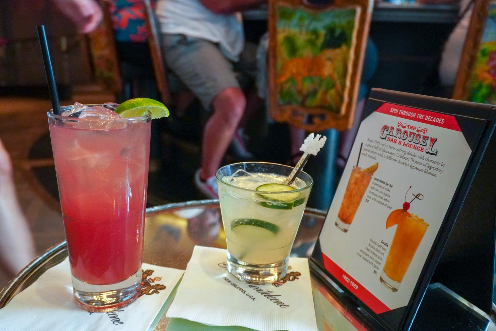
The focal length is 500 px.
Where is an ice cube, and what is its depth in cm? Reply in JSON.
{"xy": [98, 113], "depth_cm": 40.0}
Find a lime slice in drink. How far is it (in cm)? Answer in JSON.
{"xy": [142, 108], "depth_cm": 41.0}
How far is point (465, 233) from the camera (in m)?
0.43
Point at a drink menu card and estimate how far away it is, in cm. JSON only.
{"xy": [392, 202], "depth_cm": 42.2}
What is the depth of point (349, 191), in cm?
46.8
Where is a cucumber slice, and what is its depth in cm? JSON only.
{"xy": [255, 224], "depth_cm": 45.7}
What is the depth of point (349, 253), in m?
0.45
